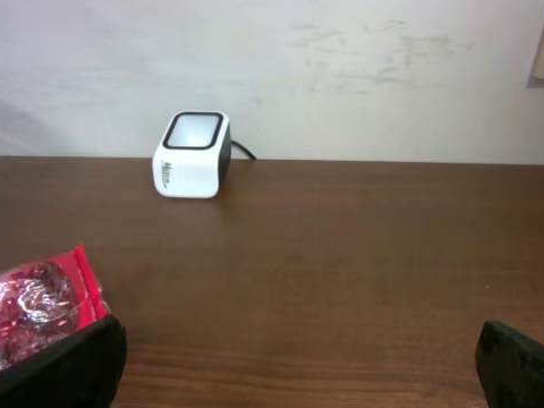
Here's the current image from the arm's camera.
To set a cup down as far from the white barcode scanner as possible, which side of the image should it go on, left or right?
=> Right.
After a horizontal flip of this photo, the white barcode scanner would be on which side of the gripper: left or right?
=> Right.
